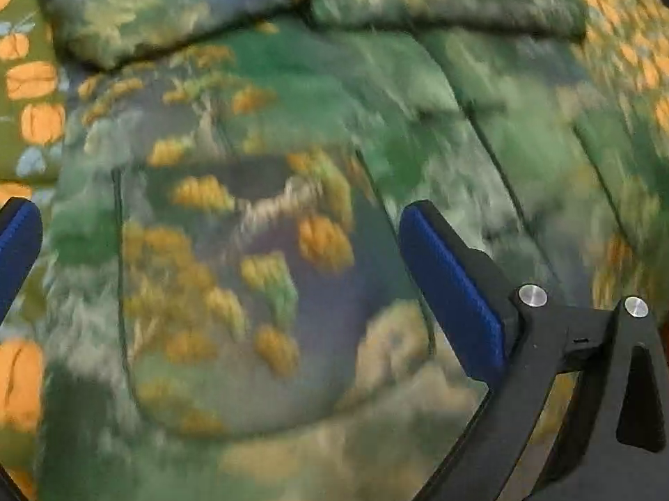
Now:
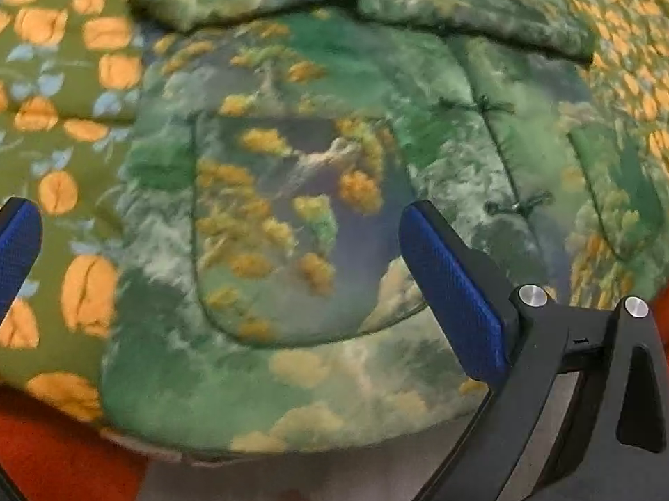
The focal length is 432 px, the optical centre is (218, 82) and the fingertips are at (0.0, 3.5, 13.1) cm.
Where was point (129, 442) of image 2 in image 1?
out of view
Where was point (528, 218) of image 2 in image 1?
[537, 238]
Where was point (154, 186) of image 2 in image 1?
[75, 260]
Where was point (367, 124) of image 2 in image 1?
[329, 155]
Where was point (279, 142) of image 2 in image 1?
[220, 192]
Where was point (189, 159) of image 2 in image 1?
[113, 225]
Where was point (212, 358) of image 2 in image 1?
[153, 460]
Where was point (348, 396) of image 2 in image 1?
[326, 487]
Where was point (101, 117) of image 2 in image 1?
[26, 177]
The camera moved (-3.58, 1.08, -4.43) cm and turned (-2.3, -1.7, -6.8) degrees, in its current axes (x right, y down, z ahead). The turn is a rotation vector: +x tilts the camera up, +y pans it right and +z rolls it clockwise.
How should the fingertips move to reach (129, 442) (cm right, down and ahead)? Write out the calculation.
Same point in image 1: out of view, so can't triangulate
Depth by eye ≈ 16.1 cm
Right of the camera ≈ -4.6 cm
Down from the camera ≈ 18.7 cm
From the fingertips = (right, down, depth) − fingertips = (-4.6, 18.7, 16.1) − (0.0, 3.5, 13.1) = (-4.6, 15.2, 3.0) cm
Between the fingers? no
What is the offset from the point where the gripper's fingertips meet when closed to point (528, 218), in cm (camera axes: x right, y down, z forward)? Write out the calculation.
Same point in image 1: (537, 238)
Lens distortion: too large to triangulate
Depth by eye ≈ 23.3 cm
Right of the camera ≈ 21.8 cm
Down from the camera ≈ 9.6 cm
From the fingertips = (right, down, depth) − fingertips = (21.8, 9.6, 23.3) − (0.0, 3.5, 13.1) = (21.8, 6.1, 10.2) cm
Between the fingers? no
